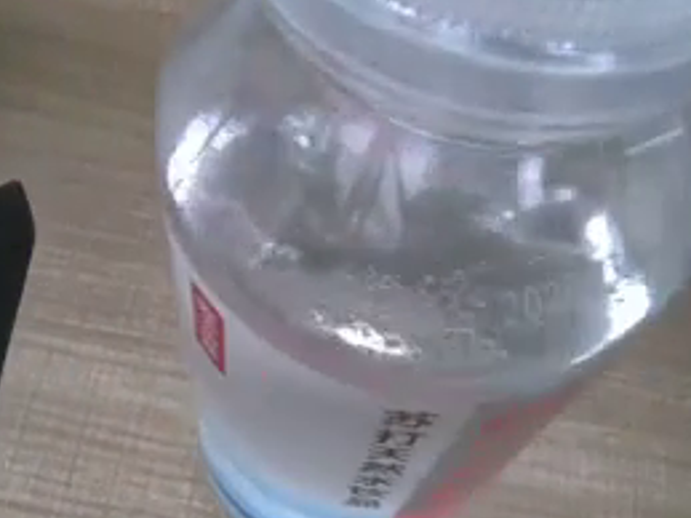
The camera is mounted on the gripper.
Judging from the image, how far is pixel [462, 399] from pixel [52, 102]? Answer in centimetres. 21.7
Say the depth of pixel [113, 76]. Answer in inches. 10.8
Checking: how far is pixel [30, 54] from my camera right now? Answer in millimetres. 274
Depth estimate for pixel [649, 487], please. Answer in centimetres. 23.0
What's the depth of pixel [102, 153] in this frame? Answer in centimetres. 26.0
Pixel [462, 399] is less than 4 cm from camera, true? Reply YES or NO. NO.
